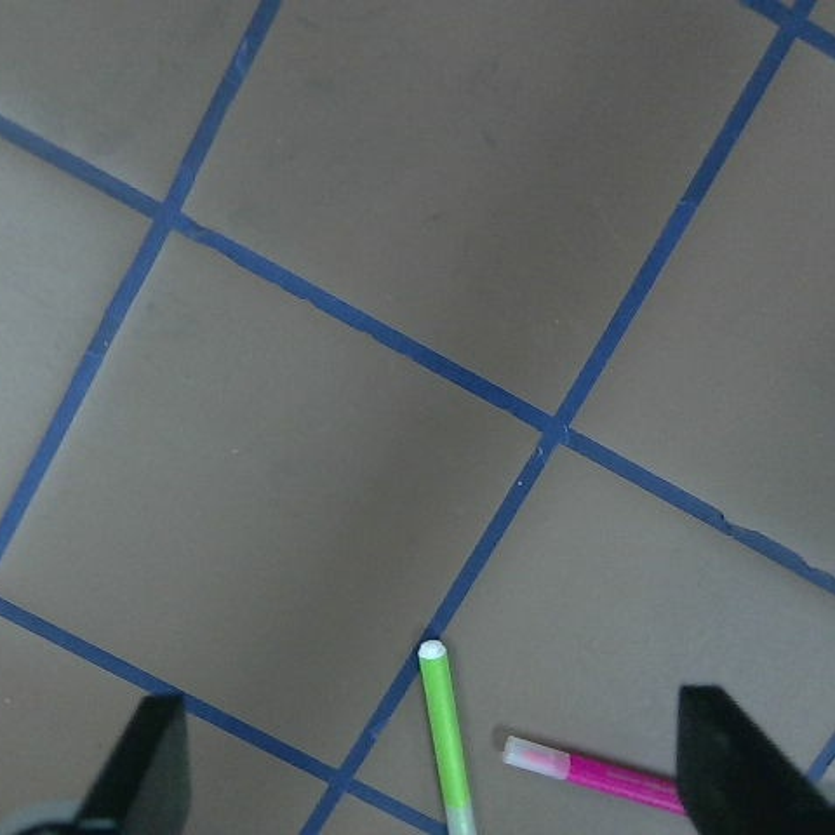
Q1. Compute the lateral displacement of the pink pen @ (639, 787) from the center of the fingertips.
a. right: 14 cm
b. left: 14 cm
A1. a

Q2. Compute the lateral displacement of the green pen @ (430, 653) from the center of the fingertips.
a. right: 2 cm
b. left: 2 cm
A2. a

Q3. in the cam frame, jaws up or down toward the pink pen @ (639, 787)
a. up
b. down
A3. b

